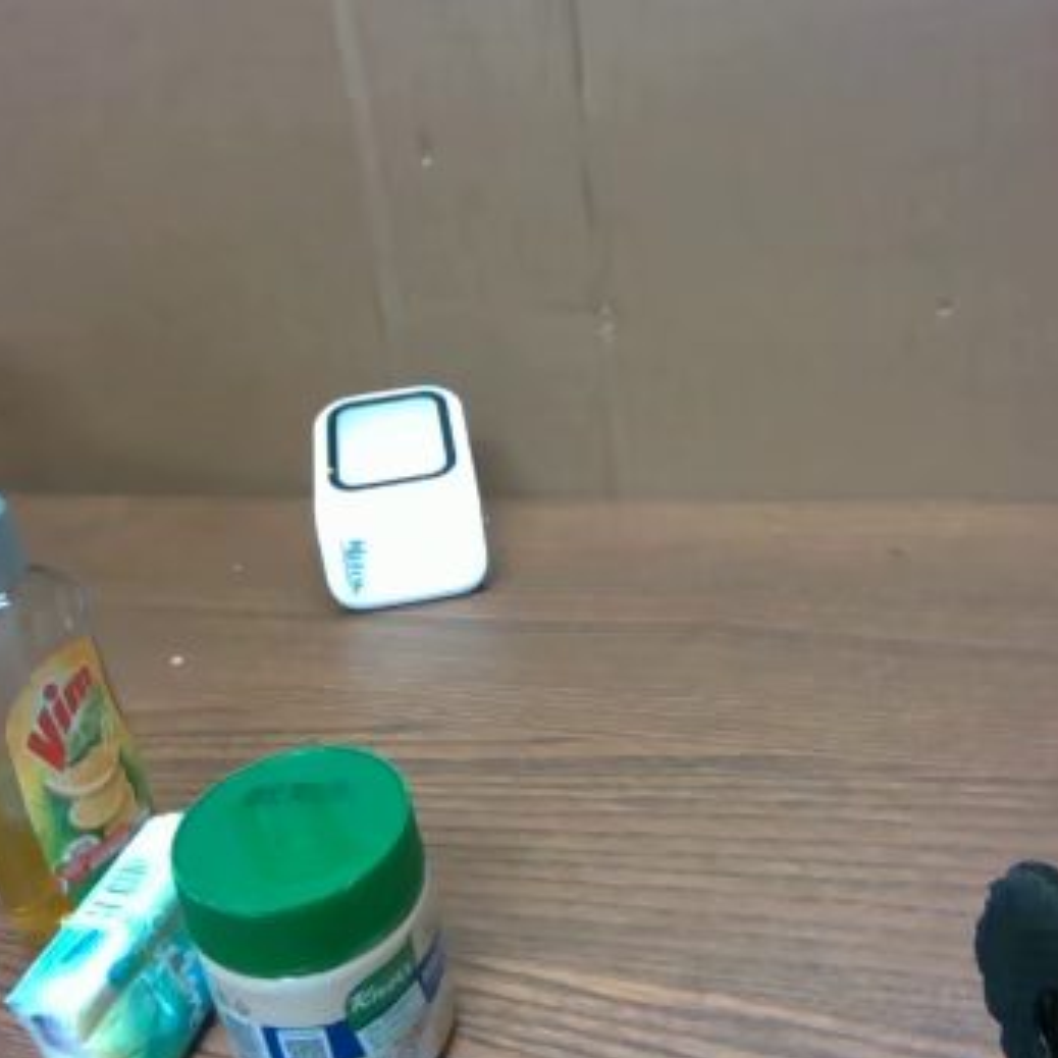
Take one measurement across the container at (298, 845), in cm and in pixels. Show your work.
True span ≈ 6.1 cm
Edges: (203, 961), (433, 900)
Span in the image = √((433 - 203)² + (961 - 900)²) = 238 px
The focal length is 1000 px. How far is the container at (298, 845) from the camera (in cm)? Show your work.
Depth = focal length × true span / span in the image = 1000 × 6.1 / 238 = 25.6 cm
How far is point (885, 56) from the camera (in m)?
0.501
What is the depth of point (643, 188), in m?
0.567
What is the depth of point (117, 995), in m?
0.276
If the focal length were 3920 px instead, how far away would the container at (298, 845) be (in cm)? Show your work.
Depth = focal length × true span / span in the image = 3920 × 6.1 / 238 = 100.5 cm
